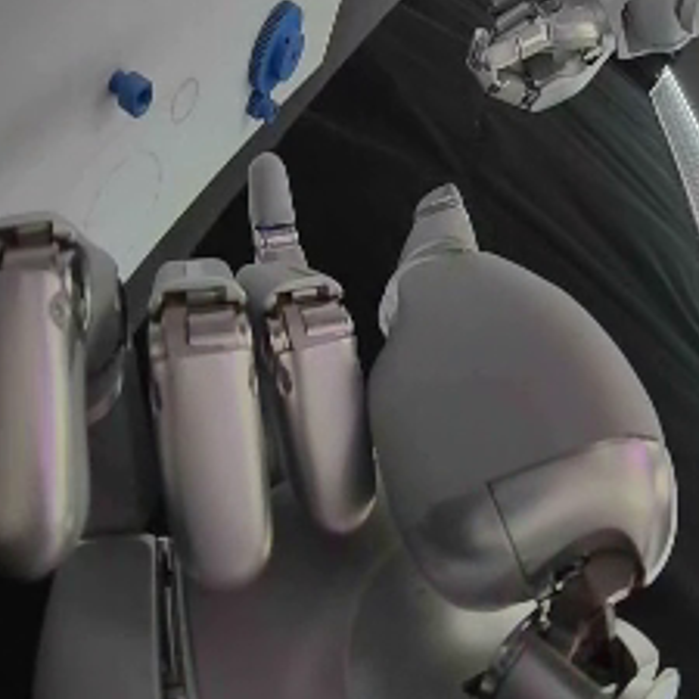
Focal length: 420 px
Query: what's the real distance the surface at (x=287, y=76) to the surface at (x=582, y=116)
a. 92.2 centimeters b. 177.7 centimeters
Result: b
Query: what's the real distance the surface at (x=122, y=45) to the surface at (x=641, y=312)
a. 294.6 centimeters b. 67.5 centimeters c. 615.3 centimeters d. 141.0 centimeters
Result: d
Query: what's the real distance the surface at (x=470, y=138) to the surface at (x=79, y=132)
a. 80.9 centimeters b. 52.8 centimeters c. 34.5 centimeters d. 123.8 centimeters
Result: d
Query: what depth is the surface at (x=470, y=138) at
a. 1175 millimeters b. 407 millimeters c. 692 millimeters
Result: a
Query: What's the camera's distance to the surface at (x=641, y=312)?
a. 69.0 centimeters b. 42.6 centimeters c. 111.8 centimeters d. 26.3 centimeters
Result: c
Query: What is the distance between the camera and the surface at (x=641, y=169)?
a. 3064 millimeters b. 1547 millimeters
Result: b
